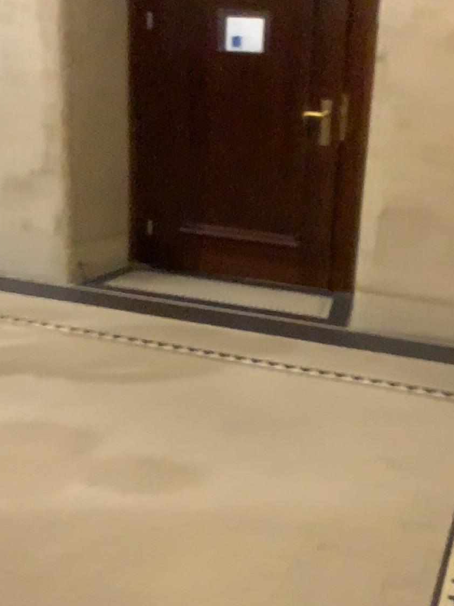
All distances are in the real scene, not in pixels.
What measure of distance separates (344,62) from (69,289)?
1.95 m

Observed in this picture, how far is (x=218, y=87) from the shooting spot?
502 centimetres

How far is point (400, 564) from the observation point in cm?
250

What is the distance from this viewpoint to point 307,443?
10.6 ft

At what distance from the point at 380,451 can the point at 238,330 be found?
4.45ft

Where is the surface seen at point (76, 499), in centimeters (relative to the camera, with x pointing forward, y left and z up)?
(279, 48, -63)

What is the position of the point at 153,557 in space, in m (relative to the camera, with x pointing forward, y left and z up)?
(2.51, 0.21, -0.73)

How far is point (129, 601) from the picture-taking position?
231 centimetres

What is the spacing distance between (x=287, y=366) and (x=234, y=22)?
207cm

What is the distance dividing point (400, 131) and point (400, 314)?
897mm

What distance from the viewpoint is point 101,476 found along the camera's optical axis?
2949 mm

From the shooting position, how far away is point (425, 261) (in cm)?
423

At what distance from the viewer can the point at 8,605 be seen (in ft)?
7.49

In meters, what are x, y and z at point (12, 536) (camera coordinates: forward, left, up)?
(2.59, 0.63, -0.69)

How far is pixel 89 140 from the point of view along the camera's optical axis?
5.04 metres

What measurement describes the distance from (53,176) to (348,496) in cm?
274

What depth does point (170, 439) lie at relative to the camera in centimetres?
323
